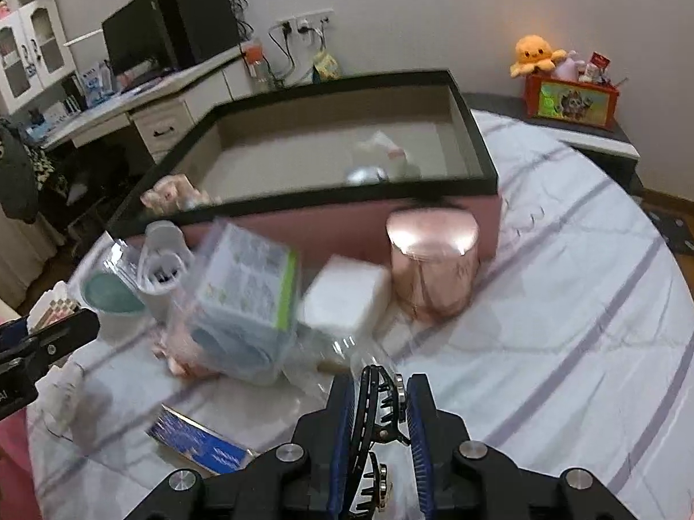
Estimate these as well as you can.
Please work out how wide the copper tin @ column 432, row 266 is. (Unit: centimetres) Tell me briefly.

Somewhere near 4.6 cm.

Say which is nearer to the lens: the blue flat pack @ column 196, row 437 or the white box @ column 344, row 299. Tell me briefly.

The blue flat pack is nearer the lens.

